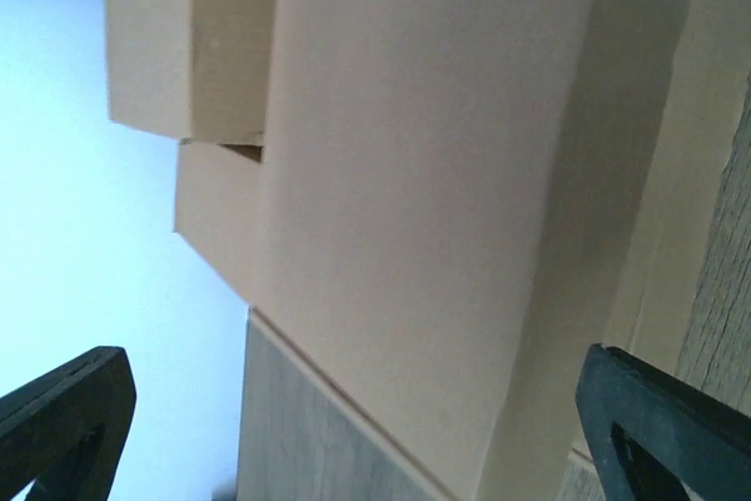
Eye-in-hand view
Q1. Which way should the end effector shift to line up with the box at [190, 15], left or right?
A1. Left

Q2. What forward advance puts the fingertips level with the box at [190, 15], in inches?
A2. ~5.9 in

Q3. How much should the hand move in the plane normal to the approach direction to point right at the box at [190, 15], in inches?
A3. Left: 2.8 in / up: 2.2 in

